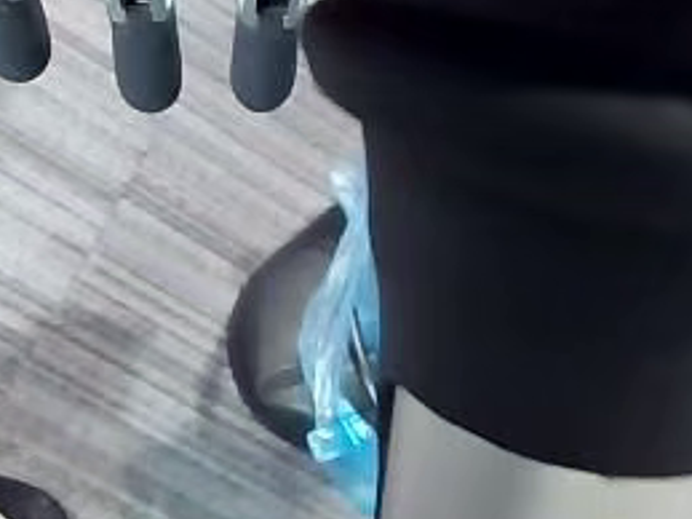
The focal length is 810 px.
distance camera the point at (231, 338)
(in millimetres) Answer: Depth: 629 millimetres.
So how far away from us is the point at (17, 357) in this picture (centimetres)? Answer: The point at (17, 357) sits about 56.5 centimetres away.
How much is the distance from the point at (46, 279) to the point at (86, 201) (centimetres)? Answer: Straight line: 6.6 centimetres.
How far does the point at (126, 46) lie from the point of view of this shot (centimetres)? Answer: Around 16.0 centimetres.
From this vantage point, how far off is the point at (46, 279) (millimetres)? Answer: Roughly 581 millimetres from the viewpoint.
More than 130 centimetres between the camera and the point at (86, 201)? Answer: no
